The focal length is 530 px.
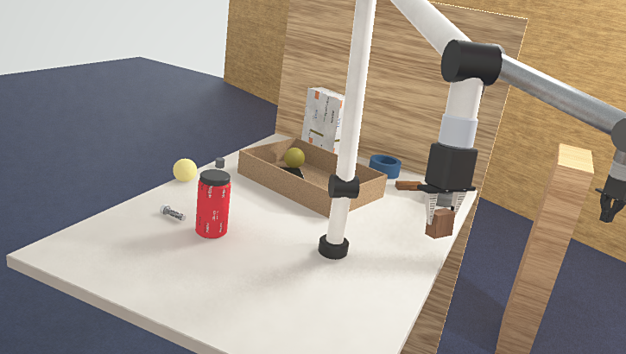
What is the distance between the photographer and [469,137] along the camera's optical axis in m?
0.70

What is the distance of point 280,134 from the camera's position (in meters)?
2.09

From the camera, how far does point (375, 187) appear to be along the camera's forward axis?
158.0 cm

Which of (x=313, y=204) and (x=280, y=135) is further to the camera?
(x=280, y=135)

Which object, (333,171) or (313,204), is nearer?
(313,204)

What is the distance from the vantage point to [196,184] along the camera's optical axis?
1.55m

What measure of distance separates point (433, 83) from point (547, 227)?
2.893ft

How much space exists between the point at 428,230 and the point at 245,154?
3.139 feet

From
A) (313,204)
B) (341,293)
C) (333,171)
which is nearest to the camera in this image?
(341,293)

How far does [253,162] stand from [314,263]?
1.590ft

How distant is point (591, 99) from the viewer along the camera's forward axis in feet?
4.15

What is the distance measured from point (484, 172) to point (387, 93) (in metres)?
0.43

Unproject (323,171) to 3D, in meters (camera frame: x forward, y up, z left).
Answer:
(1.766, 0.019, -0.035)

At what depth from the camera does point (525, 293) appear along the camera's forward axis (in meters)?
2.31

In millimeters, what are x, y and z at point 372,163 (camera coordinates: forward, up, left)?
(1796, 45, -202)

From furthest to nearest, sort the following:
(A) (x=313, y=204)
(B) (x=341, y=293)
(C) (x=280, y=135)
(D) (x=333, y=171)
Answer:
(C) (x=280, y=135) > (D) (x=333, y=171) > (A) (x=313, y=204) > (B) (x=341, y=293)

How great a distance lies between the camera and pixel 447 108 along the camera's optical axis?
2.324 ft

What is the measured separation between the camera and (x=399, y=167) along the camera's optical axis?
1.79m

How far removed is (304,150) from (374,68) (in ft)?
1.24

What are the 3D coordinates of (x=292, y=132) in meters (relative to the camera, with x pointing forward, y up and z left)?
(2.062, 0.172, 0.080)

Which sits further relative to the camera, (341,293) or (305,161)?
(305,161)

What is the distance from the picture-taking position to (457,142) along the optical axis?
700mm

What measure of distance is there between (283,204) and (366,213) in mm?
238
